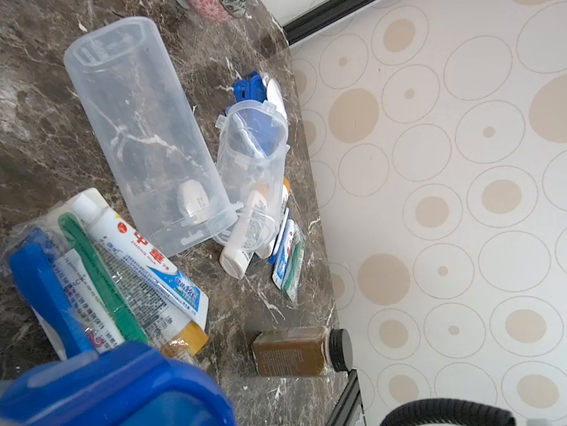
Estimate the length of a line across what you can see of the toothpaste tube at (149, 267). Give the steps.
Actual size ≈ 10.6 cm
Edges: (75, 196), (206, 321)
Size in pixels = sqrt((206 - 75)^2 + (321 - 196)^2) = 181 px
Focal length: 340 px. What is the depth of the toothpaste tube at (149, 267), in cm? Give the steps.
Depth = focal length * actual size / size in pixels = 340 * 10.6 / 181 = 19.9 cm
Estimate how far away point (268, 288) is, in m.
0.469
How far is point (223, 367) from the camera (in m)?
0.352
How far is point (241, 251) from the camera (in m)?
0.369
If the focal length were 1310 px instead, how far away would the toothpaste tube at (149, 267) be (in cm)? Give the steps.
Depth = focal length * actual size / size in pixels = 1310 * 10.6 / 181 = 76.7 cm
